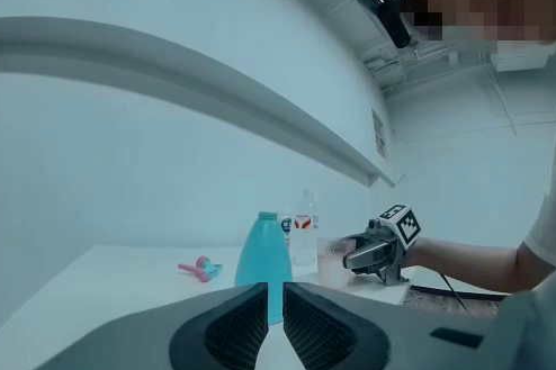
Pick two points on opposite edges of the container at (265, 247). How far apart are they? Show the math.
True size: about 7.1 cm
Opposite edges: (239, 260), (292, 273)
Apparent size = sqrt((292 - 239)^2 + (273 - 260)^2) = 55 px
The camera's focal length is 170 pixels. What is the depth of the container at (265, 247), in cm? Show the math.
Depth = focal length * true size / apparent size = 170 * 7.1 / 55 = 21.9 cm
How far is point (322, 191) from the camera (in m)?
1.16
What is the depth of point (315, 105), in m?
0.92
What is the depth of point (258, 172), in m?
0.83
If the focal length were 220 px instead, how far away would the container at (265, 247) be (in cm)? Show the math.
Depth = focal length * true size / apparent size = 220 * 7.1 / 55 = 28.4 cm
